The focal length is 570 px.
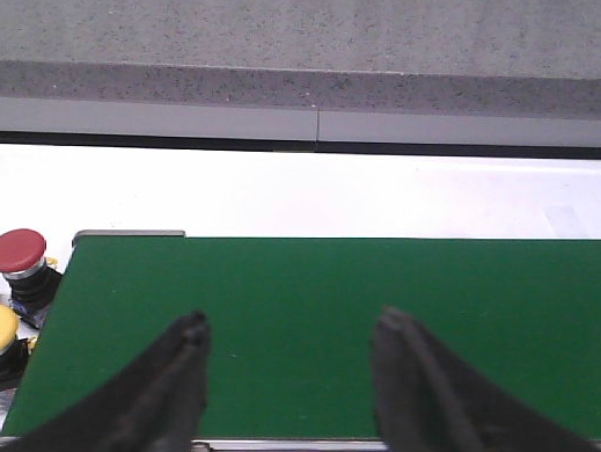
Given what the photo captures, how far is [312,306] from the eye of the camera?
36.0 centimetres

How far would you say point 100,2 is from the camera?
0.61 m

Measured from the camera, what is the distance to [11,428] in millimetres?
297

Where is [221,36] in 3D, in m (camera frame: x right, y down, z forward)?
(-0.079, -0.189, 0.566)

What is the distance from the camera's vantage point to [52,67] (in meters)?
0.53

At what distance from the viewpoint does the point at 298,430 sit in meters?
0.30

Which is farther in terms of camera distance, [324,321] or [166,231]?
[166,231]

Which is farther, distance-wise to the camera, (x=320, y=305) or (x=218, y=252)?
(x=218, y=252)

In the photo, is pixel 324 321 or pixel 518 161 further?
pixel 518 161

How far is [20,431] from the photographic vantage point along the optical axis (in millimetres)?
295

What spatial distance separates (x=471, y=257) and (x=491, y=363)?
83 millimetres

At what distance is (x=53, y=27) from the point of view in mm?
574

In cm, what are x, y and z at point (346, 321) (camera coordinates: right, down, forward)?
(2.9, 5.9, 35.1)

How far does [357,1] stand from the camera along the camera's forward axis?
63.4 cm

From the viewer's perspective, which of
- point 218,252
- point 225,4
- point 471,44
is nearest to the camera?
point 218,252

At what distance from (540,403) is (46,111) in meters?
0.51

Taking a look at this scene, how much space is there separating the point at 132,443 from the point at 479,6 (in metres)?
0.65

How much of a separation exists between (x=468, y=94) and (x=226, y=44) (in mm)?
236

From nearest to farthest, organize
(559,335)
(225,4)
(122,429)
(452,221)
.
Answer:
(122,429) < (559,335) < (452,221) < (225,4)

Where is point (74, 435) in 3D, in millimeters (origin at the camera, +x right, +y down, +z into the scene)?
(-29, 27, 73)

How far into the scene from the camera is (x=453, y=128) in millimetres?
575

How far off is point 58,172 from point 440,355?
535 mm

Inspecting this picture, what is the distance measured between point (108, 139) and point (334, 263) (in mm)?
328
